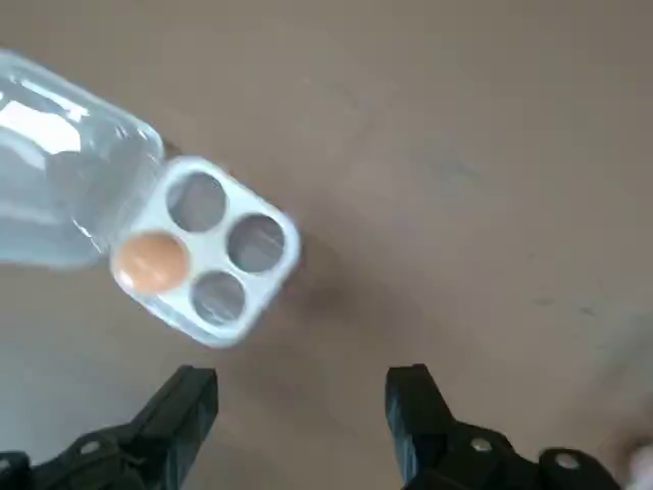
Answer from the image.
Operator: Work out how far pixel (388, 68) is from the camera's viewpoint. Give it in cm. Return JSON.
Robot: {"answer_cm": 26.8}
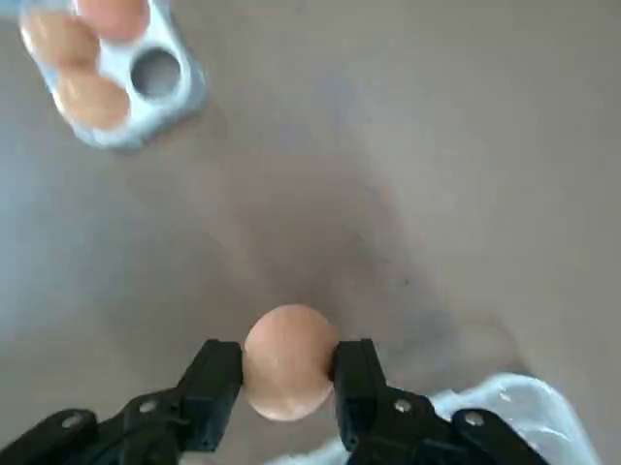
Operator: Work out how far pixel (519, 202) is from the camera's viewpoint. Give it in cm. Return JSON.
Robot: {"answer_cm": 28.1}
